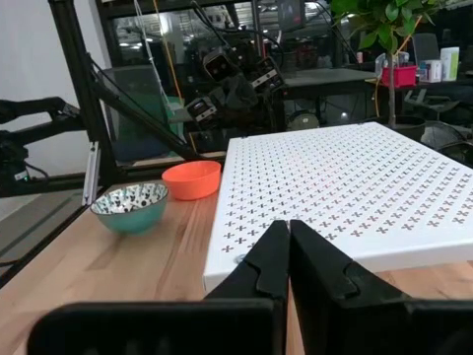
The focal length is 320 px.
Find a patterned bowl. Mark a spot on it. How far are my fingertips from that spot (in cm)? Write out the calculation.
Where the fingertips would meet: at (291, 232), depth ≈ 10.9 cm
Patterned bowl: at (141, 196), depth ≈ 57.9 cm
Forward = object depth − fingertip depth = 57.9 − 10.9 = 47.0 cm
Right of the fingertips ≈ -23.0 cm
Down from the fingertips ≈ 1.5 cm
Straight-line distance = √(forward² + right² + down²) = √(47.0² + (-23.0)² + 1.5²) = 52.3 cm
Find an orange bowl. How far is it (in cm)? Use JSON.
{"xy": [191, 188], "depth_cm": 61.7}
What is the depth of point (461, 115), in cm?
318.2
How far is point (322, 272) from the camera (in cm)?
6.8
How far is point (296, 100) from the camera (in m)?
1.21
